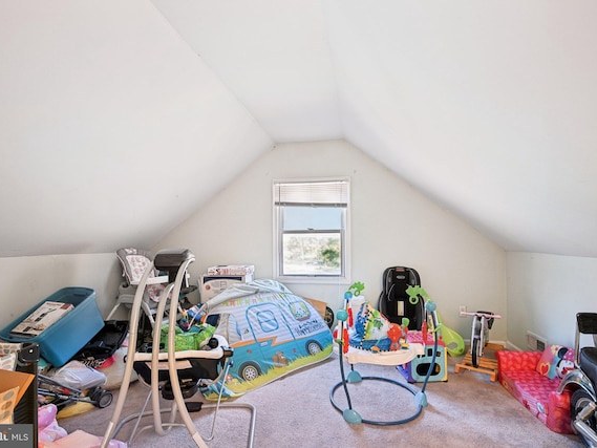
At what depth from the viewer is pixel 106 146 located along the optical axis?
2.10m

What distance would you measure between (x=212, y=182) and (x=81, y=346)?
6.55 ft

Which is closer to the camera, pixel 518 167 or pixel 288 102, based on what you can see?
pixel 518 167

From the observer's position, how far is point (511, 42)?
1.03 metres

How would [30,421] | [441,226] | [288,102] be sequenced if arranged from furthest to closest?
1. [441,226]
2. [288,102]
3. [30,421]

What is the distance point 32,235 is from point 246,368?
1.94m

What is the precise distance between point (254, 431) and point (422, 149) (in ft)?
7.31

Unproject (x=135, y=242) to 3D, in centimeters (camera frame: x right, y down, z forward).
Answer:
(-189, 22, 386)

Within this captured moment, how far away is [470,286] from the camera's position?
3754 millimetres

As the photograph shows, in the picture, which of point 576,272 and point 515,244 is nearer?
point 576,272

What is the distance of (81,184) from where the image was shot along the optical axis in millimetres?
2248

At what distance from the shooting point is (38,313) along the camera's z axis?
8.27 ft

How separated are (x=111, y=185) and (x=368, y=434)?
8.13 feet

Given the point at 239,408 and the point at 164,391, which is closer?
the point at 164,391

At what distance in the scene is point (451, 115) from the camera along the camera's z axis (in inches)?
66.4

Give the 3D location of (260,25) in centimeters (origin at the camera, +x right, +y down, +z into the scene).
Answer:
(-21, -108, 181)

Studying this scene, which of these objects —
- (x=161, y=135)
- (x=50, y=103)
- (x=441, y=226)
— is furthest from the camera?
(x=441, y=226)

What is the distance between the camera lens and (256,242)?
4.15 m

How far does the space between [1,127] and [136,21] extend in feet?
2.64

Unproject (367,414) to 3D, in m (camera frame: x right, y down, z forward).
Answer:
(0.48, 1.32, 2.32)

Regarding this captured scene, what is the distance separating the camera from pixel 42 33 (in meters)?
1.32

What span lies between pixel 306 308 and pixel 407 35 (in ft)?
9.14

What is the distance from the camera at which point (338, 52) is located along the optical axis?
79.9 inches
